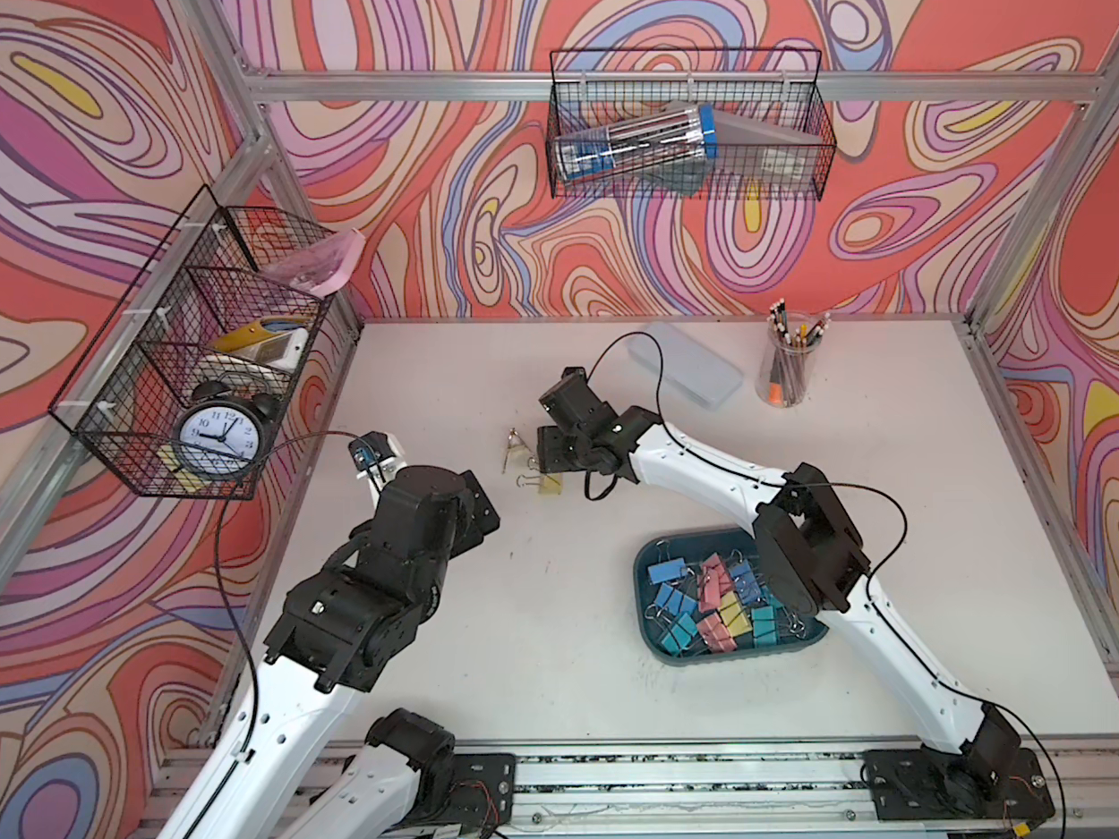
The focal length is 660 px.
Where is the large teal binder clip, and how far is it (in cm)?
(762, 621), 85.7 cm
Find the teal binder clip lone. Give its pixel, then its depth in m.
(679, 636), 0.841 m
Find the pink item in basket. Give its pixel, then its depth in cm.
(320, 265), 78.9 cm
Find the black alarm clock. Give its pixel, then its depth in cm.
(219, 435), 68.7 cm
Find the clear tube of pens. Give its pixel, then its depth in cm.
(690, 131), 79.8 cm
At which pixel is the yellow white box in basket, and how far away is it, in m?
(278, 340), 0.759 m
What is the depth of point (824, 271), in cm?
119.7
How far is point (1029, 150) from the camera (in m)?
1.013
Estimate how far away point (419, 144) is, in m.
0.997
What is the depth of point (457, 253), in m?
1.151
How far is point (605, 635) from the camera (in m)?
0.864
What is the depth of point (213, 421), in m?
0.687
